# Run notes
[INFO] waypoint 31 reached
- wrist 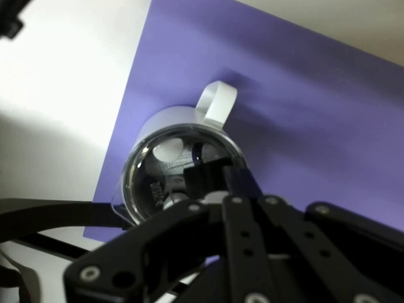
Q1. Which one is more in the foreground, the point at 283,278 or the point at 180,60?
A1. The point at 283,278

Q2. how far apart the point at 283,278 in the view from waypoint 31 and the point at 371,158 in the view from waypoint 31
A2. 27.4 centimeters

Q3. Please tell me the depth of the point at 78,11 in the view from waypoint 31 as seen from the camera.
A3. 25.7 centimeters

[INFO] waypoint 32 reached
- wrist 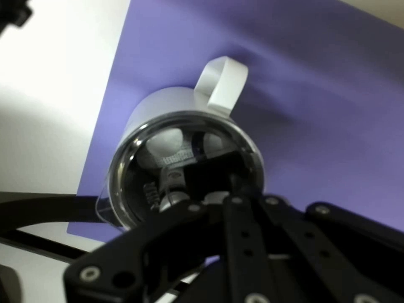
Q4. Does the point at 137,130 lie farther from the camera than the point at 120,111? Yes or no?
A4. No

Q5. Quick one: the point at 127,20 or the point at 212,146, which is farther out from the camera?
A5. The point at 127,20

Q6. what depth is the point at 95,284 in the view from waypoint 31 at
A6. 8.0 centimeters

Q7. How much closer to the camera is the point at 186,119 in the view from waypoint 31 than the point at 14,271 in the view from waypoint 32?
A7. 7.9 centimeters

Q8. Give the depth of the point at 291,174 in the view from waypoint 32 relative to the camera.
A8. 28.5 centimeters

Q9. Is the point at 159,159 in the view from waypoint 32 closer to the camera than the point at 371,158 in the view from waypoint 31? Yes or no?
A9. Yes

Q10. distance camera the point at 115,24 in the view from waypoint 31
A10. 26.3 centimeters

